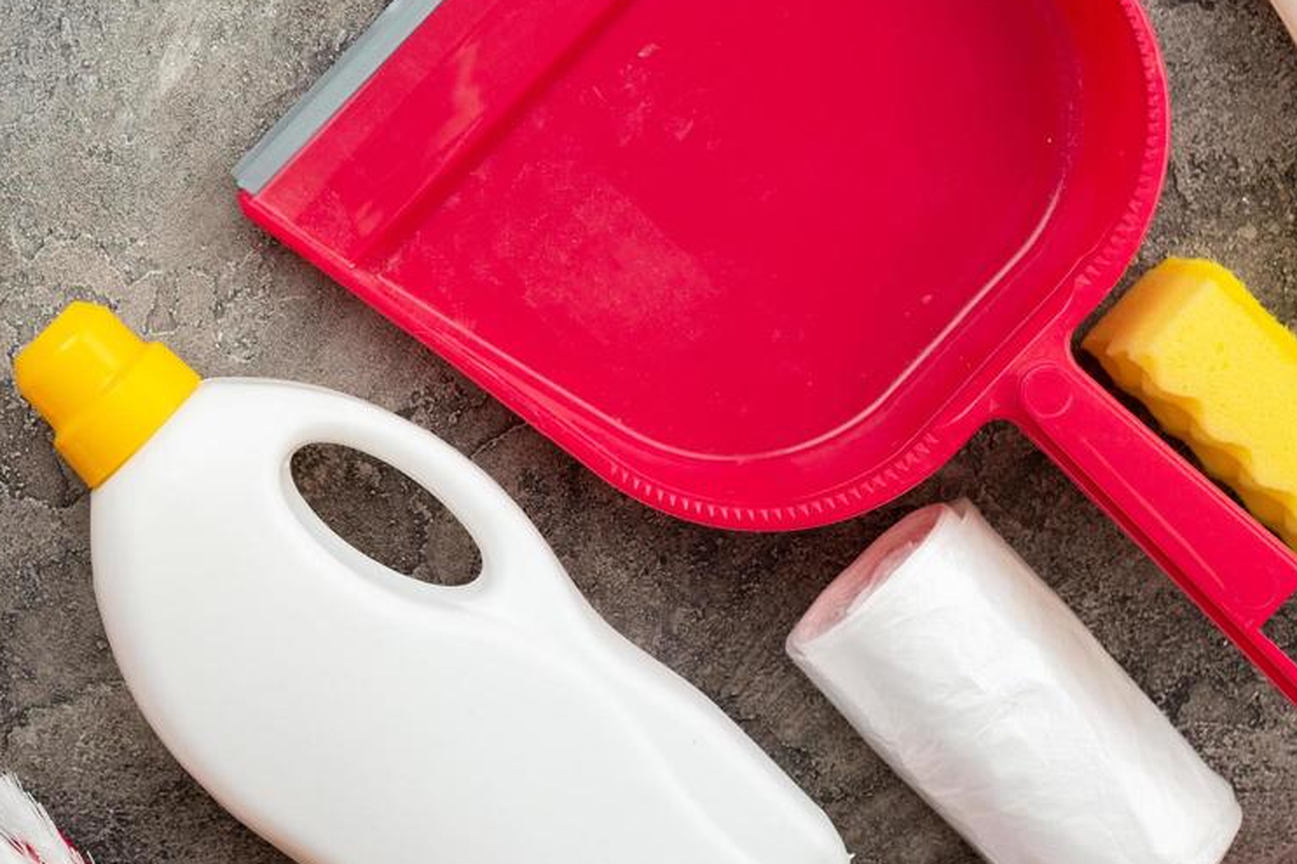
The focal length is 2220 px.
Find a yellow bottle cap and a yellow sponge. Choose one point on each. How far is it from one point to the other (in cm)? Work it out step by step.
Yellow bottle cap: pixel (100, 386), depth ~ 56.1 cm
Yellow sponge: pixel (1276, 428), depth ~ 57.2 cm
Gap in the image plane ~ 30.3 cm
Depth gap = 57.2 - 56.1 = 1.1 cm
Total distance = sqrt(gap in the image plane**2 + depth gap**2) = sqrt(30.3**2 + 1.1**2) = 30.3 cm
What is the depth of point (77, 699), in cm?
61.2
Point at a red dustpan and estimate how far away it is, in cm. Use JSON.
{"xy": [775, 145], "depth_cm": 60.6}
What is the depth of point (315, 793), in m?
0.571
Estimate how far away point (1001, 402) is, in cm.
57.4
